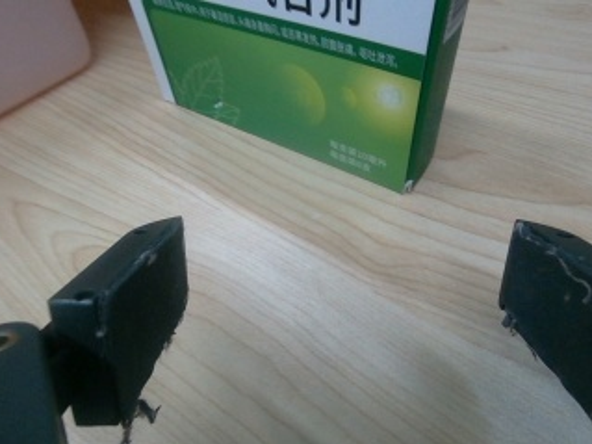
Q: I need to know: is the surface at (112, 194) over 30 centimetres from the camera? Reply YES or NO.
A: NO
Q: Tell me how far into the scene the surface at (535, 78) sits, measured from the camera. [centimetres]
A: 20.5 centimetres or so.
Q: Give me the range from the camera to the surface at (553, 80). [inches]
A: Roughly 8.0 inches from the viewpoint.
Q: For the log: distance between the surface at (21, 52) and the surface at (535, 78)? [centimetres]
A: approx 26.7 centimetres
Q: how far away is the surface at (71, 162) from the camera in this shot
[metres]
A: The depth is 0.188 metres.
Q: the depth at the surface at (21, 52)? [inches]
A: Maybe 8.3 inches.
